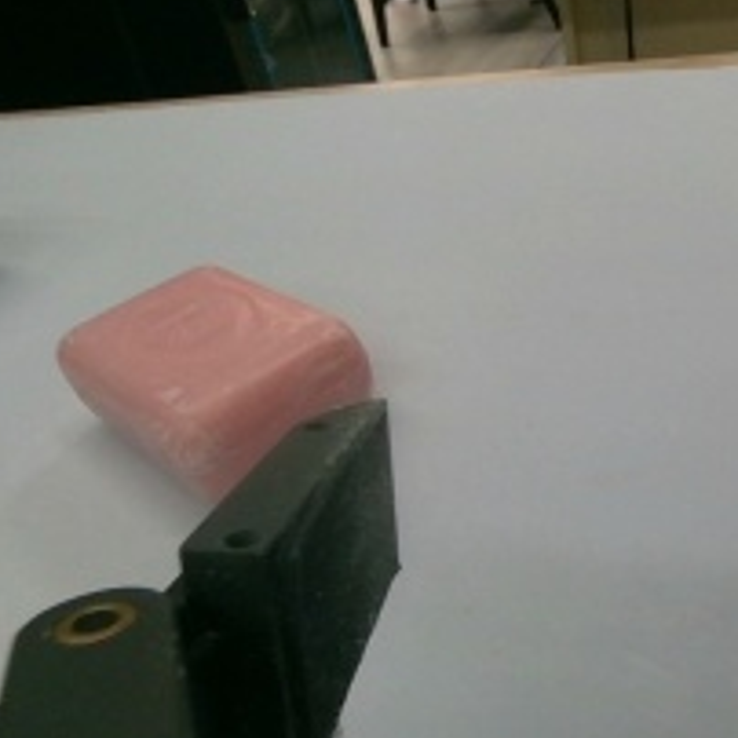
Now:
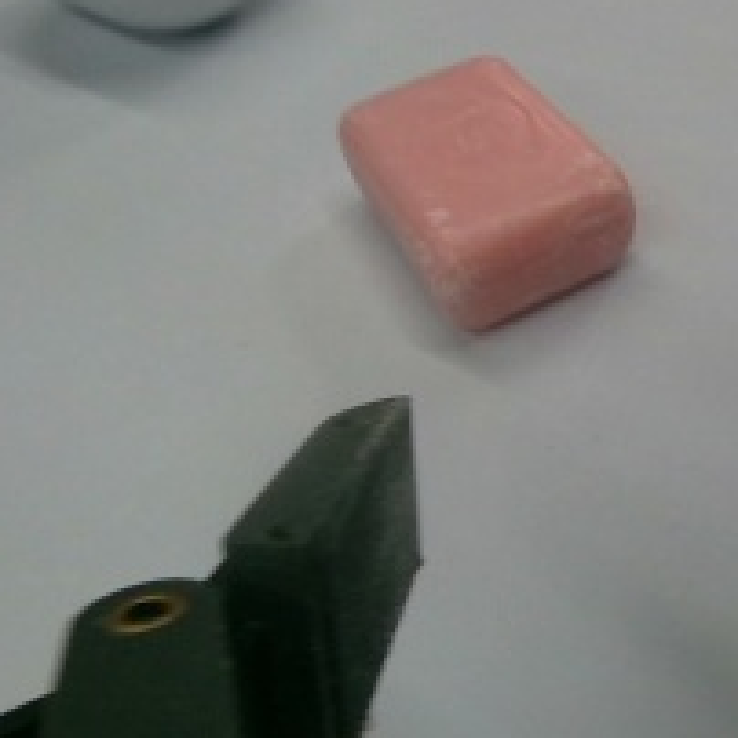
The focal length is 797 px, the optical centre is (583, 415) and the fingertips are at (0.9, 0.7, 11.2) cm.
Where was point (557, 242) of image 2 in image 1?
[296, 393]
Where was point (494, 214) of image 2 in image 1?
[227, 381]
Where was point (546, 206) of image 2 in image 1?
[277, 363]
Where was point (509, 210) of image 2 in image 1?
[242, 374]
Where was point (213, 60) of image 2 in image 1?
out of view
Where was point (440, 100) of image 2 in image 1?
[157, 306]
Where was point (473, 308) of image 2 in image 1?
[224, 474]
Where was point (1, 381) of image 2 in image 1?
out of view
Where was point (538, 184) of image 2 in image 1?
[266, 347]
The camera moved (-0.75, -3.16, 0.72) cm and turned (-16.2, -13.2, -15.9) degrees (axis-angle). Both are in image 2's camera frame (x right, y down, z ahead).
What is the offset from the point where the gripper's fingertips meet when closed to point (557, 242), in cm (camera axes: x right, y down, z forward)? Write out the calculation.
In image 1: (296, 393)
Lens distortion: small
Without the rotation = (296, 393) rotated by (16.2, 13.2, 15.9) degrees = (527, 114)
Shift in y = 114 - 242 = -128 px
Pixels from centre = 114 - 415 = -301 px
Depth = (focal length * move down - pixels from centre * move ahead) / shift = (797 * (-3.16) - (-301) * 0.72) / (-128) = (-2518.52 - (-216.72)) / (-128) = -2301.8 / (-128) = 18.0 cm
Right of the camera = (x - centre x) * depth / focal length = (557 - 583) * 18.0 / 797 = -0.6 cm
Down from the camera = (y - centre y) * depth / focal length = (242 - 415) * 18.0 / 797 = -3.9 cm
Offset = (right, down, depth) - fingertips = (-0.6, -3.9, 18.0) - (0.9, 0.7, 11.2) = (-1.5, -4.6, 6.8) cm
Between the fingers? no
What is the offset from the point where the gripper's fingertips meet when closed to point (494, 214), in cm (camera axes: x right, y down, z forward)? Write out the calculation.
In image 1: (227, 381)
Lens distortion: small
Without the rotation = (227, 381) rotated by (16.2, 13.2, 15.9) degrees = (466, 86)
Shift in y = 86 - 214 = -128 px
Pixels from centre = 86 - 415 = -329 px
Depth = (focal length * move down - pixels from centre * move ahead) / shift = (797 * (-3.16) - (-329) * 0.72) / (-128) = (-2518.52 - (-236.88)) / (-128) = -2281.64 / (-128) = 17.8 cm
Right of the camera = (x - centre x) * depth / focal length = (494 - 583) * 17.8 / 797 = -2.0 cm
Down from the camera = (y - centre y) * depth / focal length = (214 - 415) * 17.8 / 797 = -4.5 cm
Offset = (right, down, depth) - fingertips = (-2.0, -4.5, 17.8) - (0.9, 0.7, 11.2) = (-2.9, -5.2, 6.6) cm
Between the fingers? no
